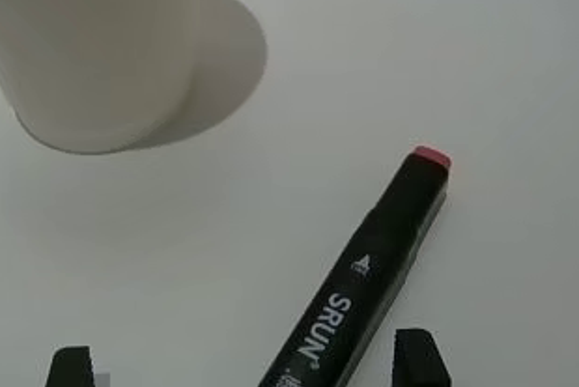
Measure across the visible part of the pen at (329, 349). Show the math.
Real size ~ 1.8 cm
Endpoints: (295, 328), (355, 366)
Size in the image = sqrt((355 - 295)**2 + (366 - 328)**2) = 71 px
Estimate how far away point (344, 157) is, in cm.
23.7
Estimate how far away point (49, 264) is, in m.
0.213
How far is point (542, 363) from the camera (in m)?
0.190
